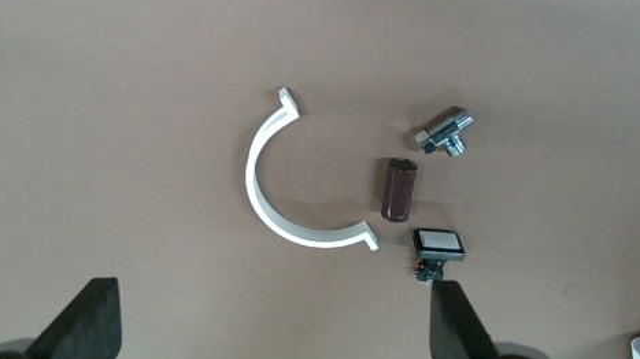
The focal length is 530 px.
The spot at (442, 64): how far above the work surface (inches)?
around 0.0 inches

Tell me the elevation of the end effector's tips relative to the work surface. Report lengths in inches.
around 14.6 inches

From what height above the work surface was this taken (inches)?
around 19.9 inches

